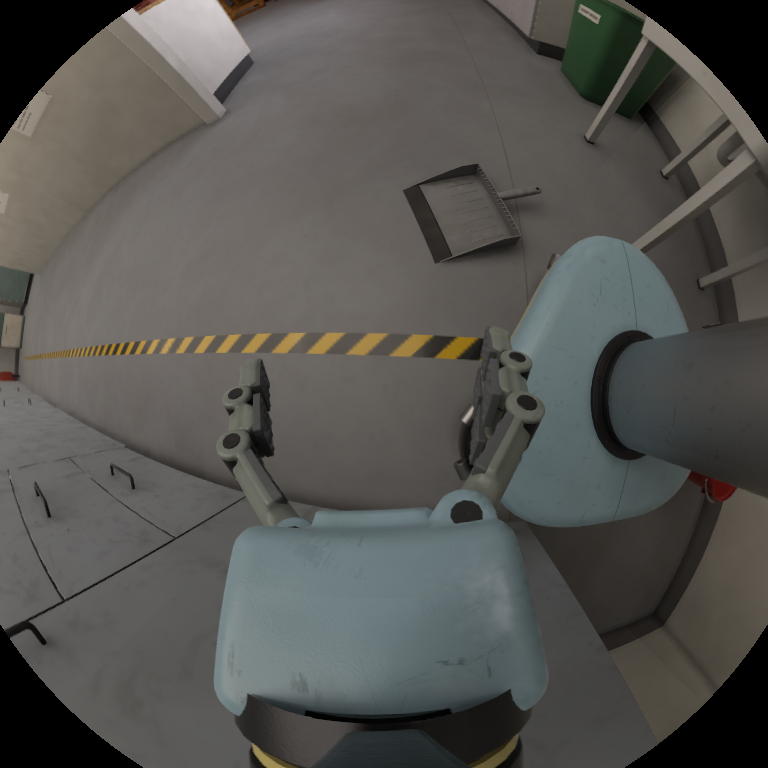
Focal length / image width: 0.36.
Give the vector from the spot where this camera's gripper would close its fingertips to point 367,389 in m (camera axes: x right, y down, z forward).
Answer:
(-0.030, 0.022, 0.466)

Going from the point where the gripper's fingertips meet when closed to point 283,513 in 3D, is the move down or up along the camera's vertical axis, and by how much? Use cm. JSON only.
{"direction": "down", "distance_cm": 5.0}

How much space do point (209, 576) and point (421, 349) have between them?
22.57 inches

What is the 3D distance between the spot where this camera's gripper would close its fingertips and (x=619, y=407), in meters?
0.325

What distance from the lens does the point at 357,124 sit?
0.611 meters

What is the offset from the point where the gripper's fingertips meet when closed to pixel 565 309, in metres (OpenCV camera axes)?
(0.254, -0.092, 0.160)

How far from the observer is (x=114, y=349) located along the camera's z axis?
2.560 feet

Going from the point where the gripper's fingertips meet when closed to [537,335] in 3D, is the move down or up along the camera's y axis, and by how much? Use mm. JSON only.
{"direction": "up", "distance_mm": 54}

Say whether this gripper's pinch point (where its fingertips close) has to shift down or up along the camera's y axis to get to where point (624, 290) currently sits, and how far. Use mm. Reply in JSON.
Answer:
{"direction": "up", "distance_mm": 134}

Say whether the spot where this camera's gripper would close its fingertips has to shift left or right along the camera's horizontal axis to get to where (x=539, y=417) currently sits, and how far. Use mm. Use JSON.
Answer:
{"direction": "right", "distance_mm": 58}

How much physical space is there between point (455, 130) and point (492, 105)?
0.820ft

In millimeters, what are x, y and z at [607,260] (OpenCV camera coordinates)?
(344, -190, 290)

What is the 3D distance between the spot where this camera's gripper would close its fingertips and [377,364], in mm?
463

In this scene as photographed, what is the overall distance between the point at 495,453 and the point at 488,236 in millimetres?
657

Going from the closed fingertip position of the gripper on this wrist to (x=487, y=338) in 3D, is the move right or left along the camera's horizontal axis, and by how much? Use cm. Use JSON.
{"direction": "right", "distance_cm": 5.7}

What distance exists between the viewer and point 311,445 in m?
0.633

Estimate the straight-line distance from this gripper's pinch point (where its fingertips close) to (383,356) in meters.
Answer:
0.463

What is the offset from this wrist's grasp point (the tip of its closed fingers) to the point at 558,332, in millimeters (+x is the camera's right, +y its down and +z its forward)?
(239, -59, 163)

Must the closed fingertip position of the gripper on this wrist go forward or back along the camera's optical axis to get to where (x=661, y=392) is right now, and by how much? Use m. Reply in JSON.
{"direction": "forward", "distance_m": 0.032}

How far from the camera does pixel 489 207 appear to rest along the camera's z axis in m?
0.559
